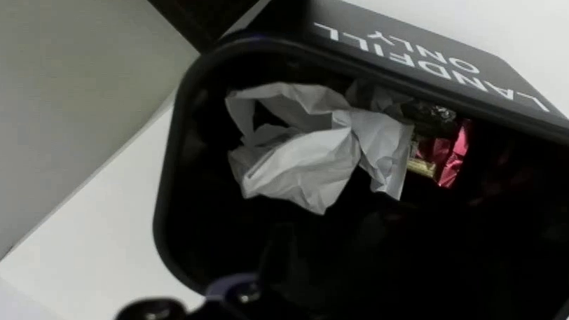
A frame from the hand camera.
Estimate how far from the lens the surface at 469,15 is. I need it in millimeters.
327

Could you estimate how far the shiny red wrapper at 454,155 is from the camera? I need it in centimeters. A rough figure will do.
36

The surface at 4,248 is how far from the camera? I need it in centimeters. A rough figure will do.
53

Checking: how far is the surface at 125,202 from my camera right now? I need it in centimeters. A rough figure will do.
43

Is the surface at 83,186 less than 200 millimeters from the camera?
no

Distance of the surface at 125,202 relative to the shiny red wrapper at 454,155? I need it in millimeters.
261

